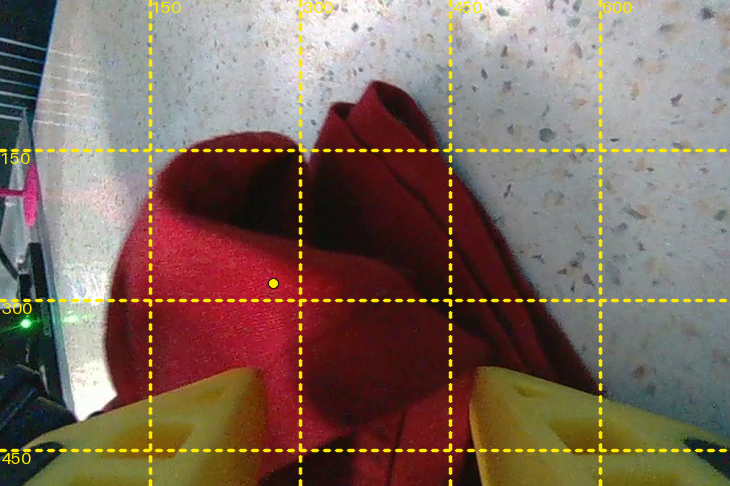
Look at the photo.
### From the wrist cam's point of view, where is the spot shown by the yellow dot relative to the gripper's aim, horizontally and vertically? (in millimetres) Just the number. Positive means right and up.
[-18, 19]

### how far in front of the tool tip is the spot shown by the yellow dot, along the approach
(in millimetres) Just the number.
10

